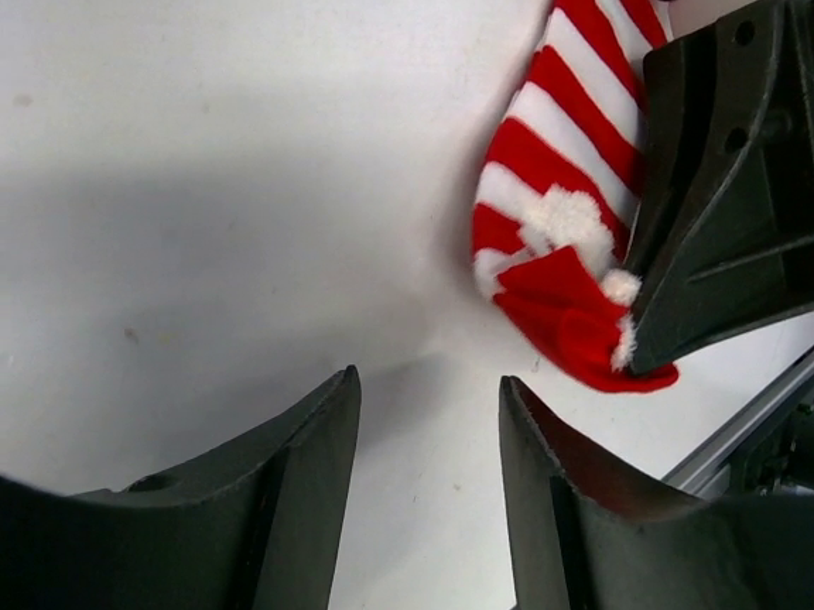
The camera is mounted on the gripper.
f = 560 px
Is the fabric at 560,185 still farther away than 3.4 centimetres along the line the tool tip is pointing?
Yes
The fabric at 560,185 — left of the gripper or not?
No
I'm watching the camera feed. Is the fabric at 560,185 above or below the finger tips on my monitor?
Above
